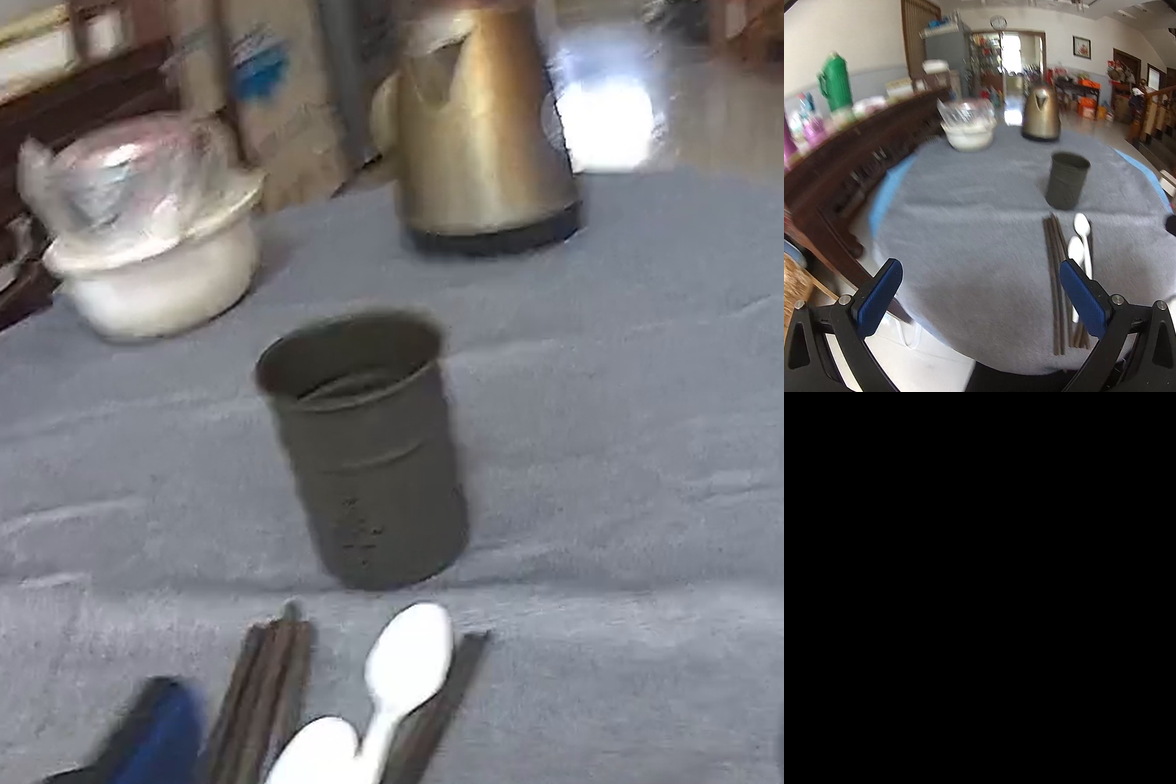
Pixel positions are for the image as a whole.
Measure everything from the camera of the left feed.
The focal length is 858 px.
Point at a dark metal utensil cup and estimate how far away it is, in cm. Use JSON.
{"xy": [373, 445], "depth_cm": 33.3}
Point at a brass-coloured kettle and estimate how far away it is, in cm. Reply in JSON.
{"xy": [484, 139], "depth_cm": 61.3}
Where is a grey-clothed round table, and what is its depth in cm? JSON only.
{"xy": [685, 584], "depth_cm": 35.2}
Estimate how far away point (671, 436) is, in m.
0.44
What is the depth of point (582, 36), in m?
4.36
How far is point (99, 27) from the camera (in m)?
1.52
